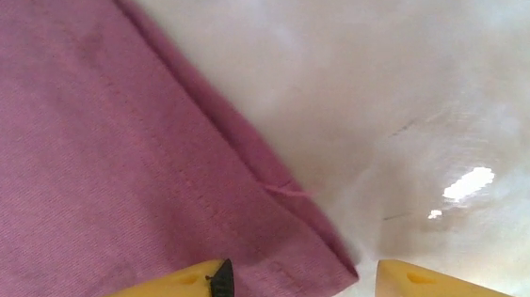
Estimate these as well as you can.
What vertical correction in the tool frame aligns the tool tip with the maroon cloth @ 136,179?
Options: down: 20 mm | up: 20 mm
up: 20 mm

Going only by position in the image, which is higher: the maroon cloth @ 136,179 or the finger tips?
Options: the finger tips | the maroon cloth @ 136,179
the maroon cloth @ 136,179

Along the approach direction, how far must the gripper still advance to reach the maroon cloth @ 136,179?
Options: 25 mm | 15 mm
15 mm

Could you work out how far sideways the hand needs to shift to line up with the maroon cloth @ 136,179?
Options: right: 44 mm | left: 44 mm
left: 44 mm

